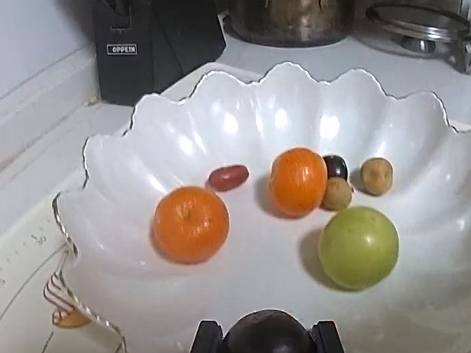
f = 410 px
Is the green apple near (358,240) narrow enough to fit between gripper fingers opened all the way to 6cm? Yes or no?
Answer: Yes
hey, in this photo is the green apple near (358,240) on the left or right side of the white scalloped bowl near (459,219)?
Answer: Left
